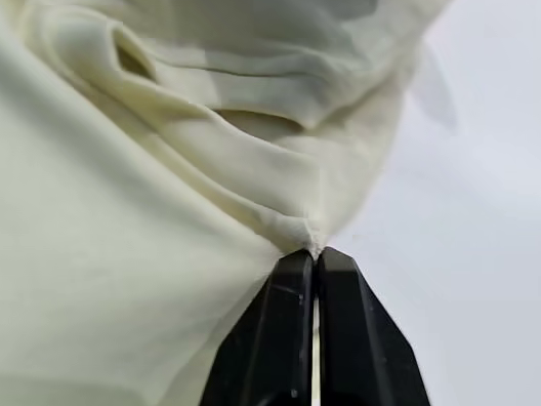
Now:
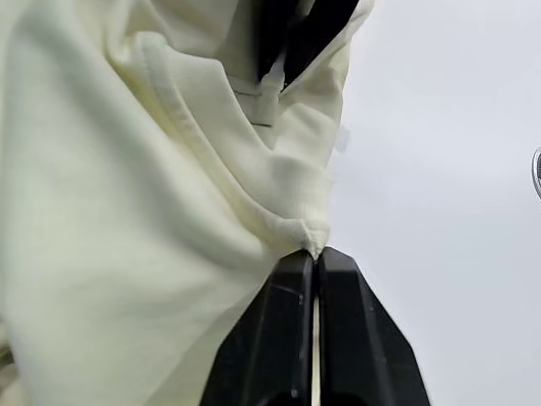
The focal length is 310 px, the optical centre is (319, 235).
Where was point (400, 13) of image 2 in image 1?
[474, 2]
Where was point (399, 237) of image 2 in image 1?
[452, 275]
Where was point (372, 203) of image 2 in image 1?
[422, 230]
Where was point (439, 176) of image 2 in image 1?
[509, 201]
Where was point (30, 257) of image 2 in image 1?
out of view
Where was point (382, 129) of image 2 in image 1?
[442, 140]
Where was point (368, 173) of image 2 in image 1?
[420, 193]
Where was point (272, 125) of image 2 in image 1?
[302, 127]
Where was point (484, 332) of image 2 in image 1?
out of view
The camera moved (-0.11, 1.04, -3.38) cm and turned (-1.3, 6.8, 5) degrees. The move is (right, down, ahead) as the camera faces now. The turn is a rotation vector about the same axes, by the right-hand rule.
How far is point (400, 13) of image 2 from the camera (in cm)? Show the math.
Match in image 1: (474, 2)
Lens distortion: small
Without the rotation = (474, 2) rotated by (1.3, -6.8, -5) degrees = (413, -9)
Shift in y = -9 - 13 = -22 px
Pixels from centre = -9 - 235 = -244 px
Depth = (focal length * move down - pixels from centre * move ahead) / shift = (310 * 1.04 - (-244) * (-3.38)) / (-22) = (322.4 - 824.72) / (-22) = -502.32 / (-22) = 22.8 cm
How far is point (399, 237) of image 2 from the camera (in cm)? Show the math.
Match in image 1: (452, 275)
Lens distortion: small
Without the rotation = (452, 275) rotated by (1.3, -6.8, -5) degrees = (413, 257)
Shift in y = 257 - 237 = 20 px
Pixels from centre = 257 - 235 = 22 px
Depth = (focal length * move down - pixels from centre * move ahead) / shift = (310 * 1.04 - 22 * (-3.38)) / 20 = (322.4 - (-74.36)) / 20 = 396.76 / 20 = 19.8 cm
